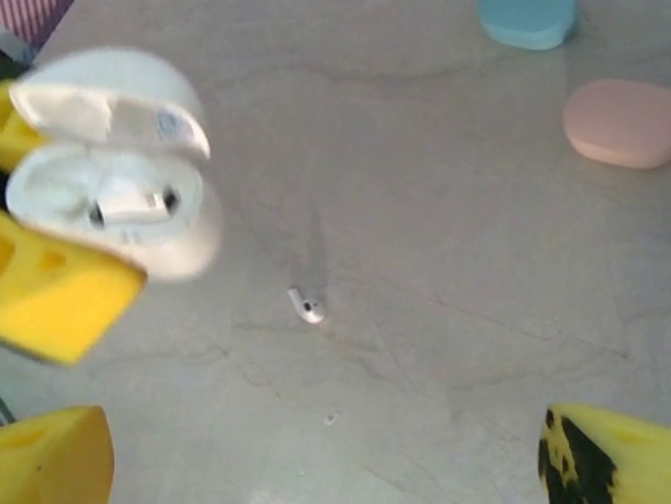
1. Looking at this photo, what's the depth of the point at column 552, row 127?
0.350 metres.
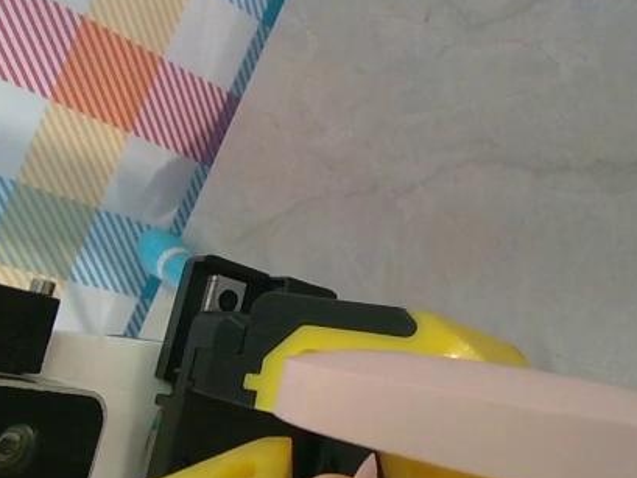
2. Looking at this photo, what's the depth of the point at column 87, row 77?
0.611 metres.
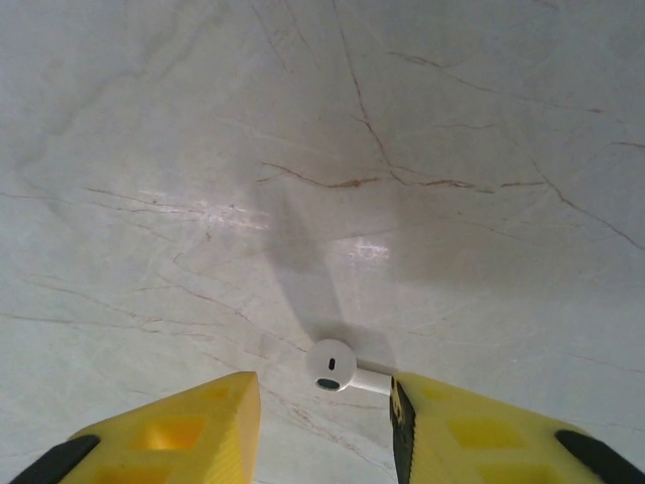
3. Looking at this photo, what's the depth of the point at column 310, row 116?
0.093 metres.
